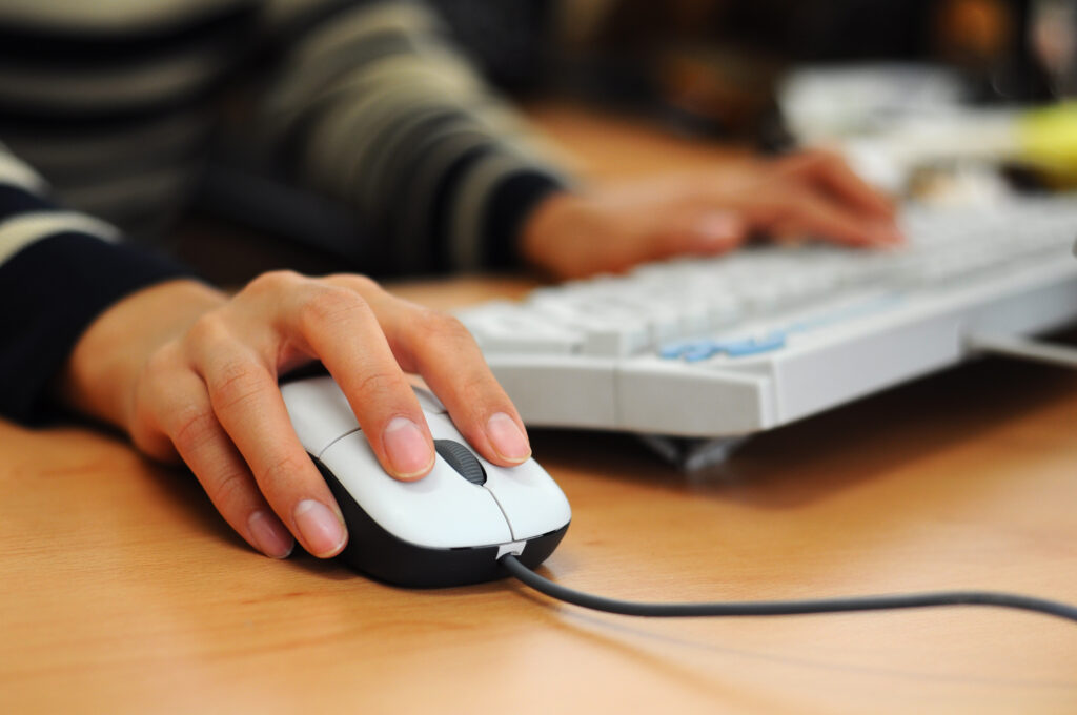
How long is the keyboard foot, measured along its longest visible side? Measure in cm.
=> 3.9 centimetres
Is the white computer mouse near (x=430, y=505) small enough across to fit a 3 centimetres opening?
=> no
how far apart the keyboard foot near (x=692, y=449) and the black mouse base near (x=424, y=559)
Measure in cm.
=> 14.8 centimetres
